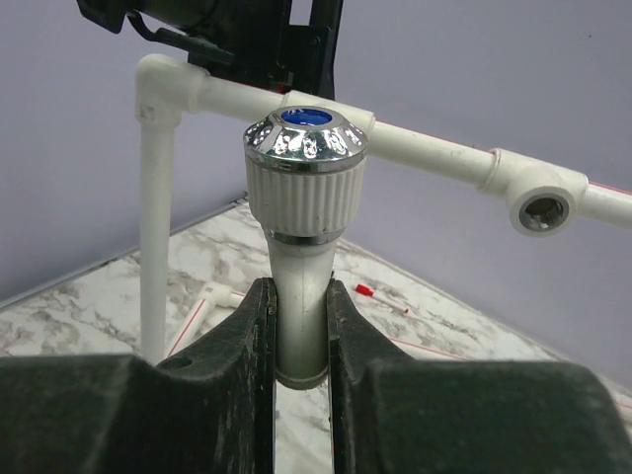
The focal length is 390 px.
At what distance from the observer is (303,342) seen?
12.7 cm

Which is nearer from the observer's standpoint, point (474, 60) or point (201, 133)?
point (474, 60)

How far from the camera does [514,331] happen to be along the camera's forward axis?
752 mm

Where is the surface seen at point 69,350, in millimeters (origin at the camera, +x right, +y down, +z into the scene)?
(-328, 145, 503)

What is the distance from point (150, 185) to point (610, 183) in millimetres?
651

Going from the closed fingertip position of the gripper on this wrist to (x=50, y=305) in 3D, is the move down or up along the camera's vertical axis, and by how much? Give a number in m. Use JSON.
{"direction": "down", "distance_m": 0.076}

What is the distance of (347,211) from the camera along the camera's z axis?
0.118 metres

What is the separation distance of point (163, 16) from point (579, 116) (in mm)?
605

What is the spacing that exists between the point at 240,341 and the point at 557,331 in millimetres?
804

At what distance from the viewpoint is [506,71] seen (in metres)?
0.606

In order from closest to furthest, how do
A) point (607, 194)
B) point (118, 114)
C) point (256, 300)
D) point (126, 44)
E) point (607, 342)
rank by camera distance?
point (256, 300), point (607, 194), point (126, 44), point (118, 114), point (607, 342)

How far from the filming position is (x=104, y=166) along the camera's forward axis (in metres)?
0.626

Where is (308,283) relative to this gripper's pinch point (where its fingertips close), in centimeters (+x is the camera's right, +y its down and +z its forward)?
(0.2, -0.5, -2.3)

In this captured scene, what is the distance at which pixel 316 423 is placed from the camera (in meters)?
0.497

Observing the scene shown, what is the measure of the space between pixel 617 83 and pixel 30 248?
2.929 feet

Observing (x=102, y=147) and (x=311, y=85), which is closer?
(x=311, y=85)

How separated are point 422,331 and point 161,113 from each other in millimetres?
564

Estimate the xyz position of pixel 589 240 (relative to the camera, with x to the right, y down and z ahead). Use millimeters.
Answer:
(449, 1, 637)

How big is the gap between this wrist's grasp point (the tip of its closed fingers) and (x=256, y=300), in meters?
0.035

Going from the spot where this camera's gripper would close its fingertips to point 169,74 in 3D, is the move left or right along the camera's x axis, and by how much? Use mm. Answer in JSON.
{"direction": "left", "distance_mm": 100}

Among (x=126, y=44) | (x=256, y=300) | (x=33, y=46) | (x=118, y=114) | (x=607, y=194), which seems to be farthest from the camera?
(x=118, y=114)

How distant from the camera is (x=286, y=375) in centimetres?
12.8

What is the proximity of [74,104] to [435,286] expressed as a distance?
71.8 cm

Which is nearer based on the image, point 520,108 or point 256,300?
point 256,300

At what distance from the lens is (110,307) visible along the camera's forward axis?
0.576m

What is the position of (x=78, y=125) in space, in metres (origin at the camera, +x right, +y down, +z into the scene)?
(-0.353, -0.167, 0.561)

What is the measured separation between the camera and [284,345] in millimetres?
127
